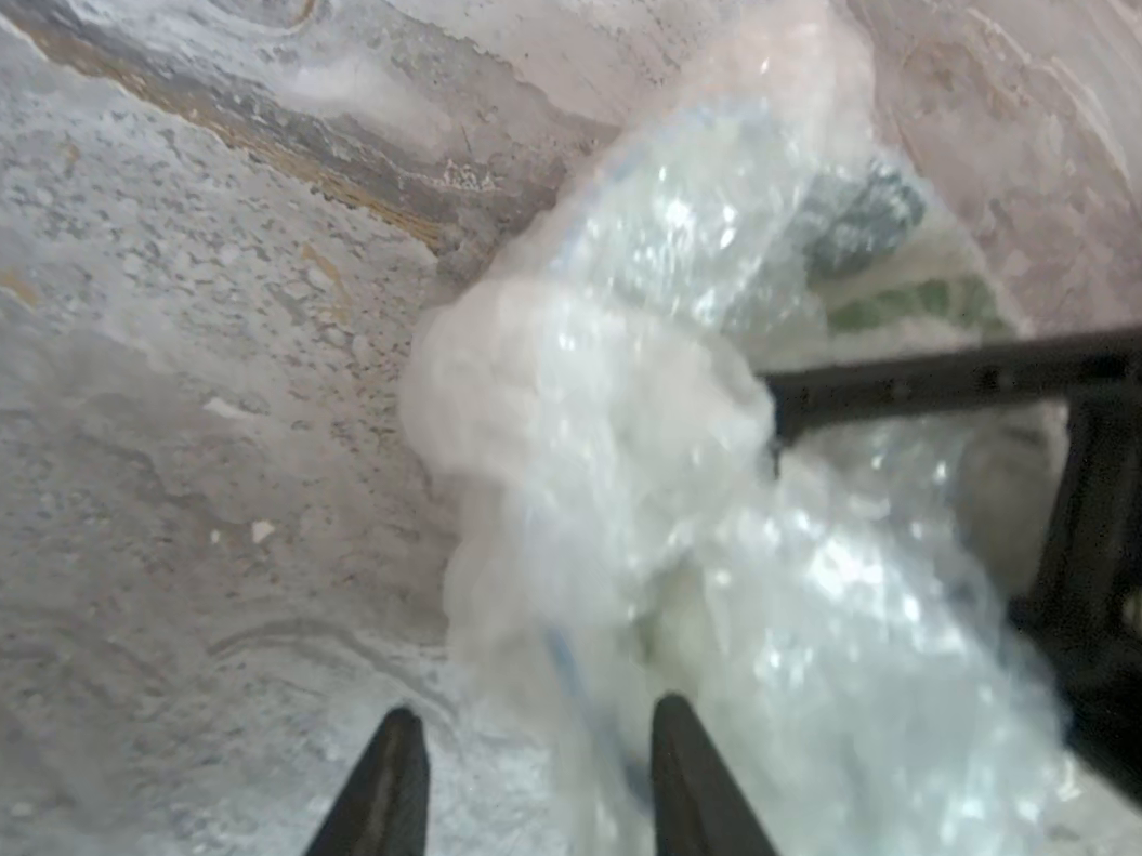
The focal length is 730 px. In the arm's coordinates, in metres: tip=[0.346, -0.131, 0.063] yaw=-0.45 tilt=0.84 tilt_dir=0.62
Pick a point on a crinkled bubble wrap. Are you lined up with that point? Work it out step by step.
Crinkled bubble wrap: at (836, 589)
Spot straight below the gripper: (414, 667)
Error right in the picture ≈ 0.037 m
Error up in the picture ≈ 0.017 m
Picture right, in the arm's axes = (cos(yaw), sin(yaw)) = (cos(-0.45), sin(-0.45)) = (0.900, -0.435)
Picture up, in the arm's axes = (-sin(yaw), cos(yaw)) = (0.435, 0.900)
Move = error right × picture right + error up × picture up = 0.037 × (0.900, -0.435) + 0.017 × (0.435, 0.900) = (0.041, -0.001) m
Target = tip + move = (0.346, -0.131) + (0.041, -0.001) = (0.387, -0.132) m
Length of the move = √(0.041² + (-0.001)²) = 0.041 m
Lined up (within 0.02 m)? 0.041 ≥ 0.02, so no
